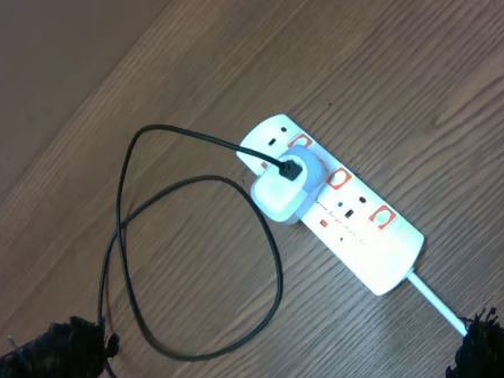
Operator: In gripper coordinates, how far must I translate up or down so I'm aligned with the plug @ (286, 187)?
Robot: down 51mm
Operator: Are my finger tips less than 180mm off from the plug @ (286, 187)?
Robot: no
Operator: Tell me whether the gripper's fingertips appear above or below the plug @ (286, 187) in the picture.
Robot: below
